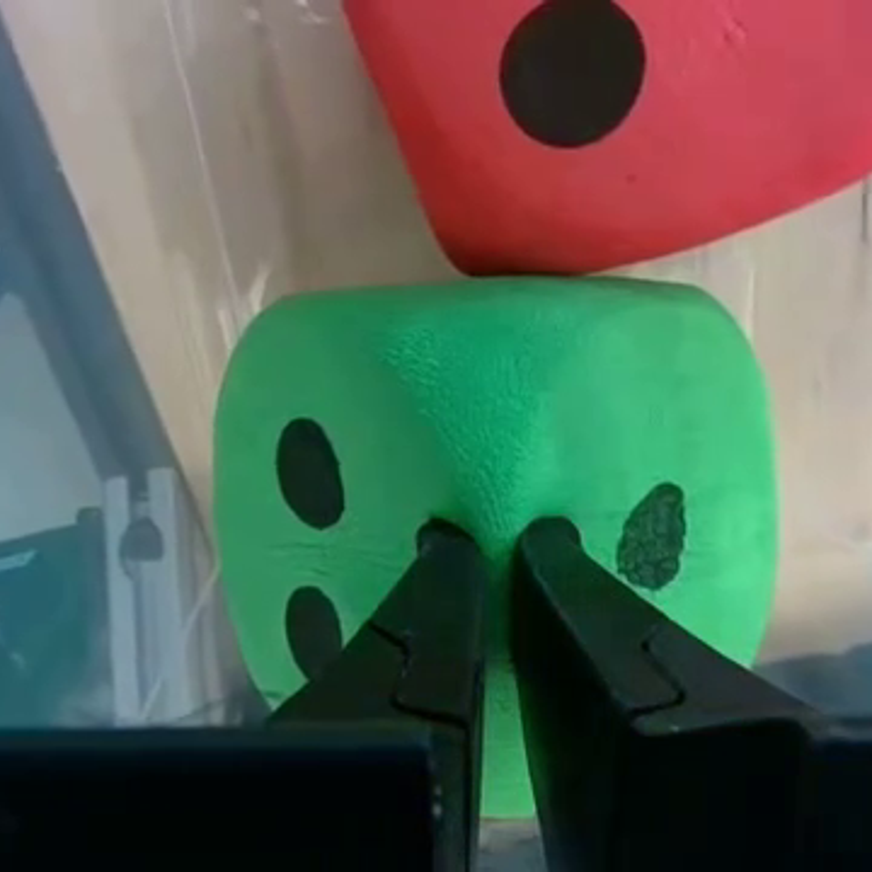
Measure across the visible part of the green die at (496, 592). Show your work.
Actual size ≈ 7.1 cm
Edge pixels: (496, 279), (496, 815)
Apparent size = 815 − 279 = 536 px
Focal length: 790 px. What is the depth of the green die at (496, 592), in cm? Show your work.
Distance from the camera = focal length × actual size ÷ apparent size = 790 × 7.1 ÷ 536 = 10.5 cm
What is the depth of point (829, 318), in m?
0.194
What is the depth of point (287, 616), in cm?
13.0
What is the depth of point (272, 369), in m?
0.124
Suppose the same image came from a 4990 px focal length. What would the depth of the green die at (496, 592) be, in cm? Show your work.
Distance from the camera = focal length × actual size ÷ apparent size = 4990 × 7.1 ÷ 536 = 66.1 cm
